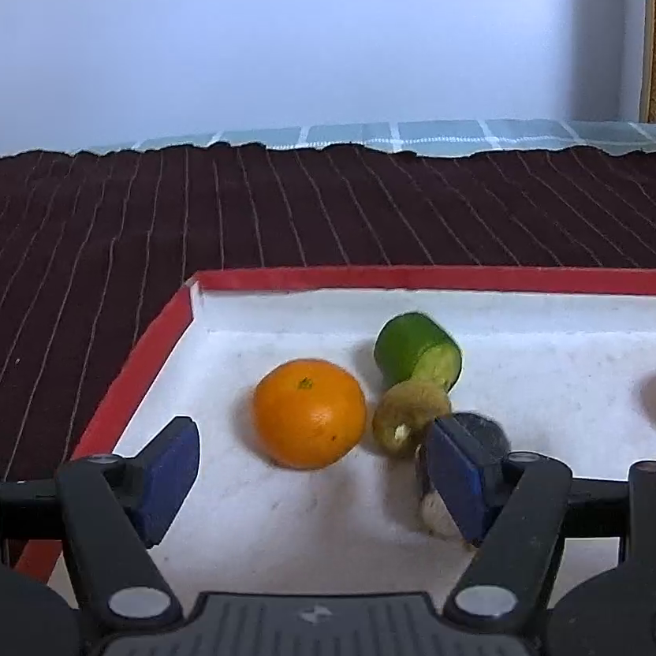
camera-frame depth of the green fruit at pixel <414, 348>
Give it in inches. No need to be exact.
around 9 in
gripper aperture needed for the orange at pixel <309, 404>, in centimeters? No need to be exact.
around 4 cm
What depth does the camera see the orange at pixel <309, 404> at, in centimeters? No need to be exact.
around 20 cm
